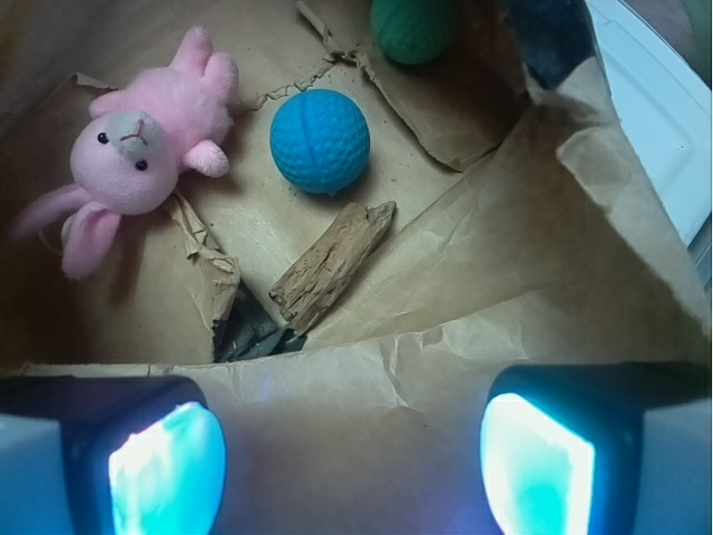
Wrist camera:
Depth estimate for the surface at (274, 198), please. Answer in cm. 16.2
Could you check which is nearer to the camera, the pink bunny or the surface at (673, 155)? pink bunny
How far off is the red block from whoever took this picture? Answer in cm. no red block in view
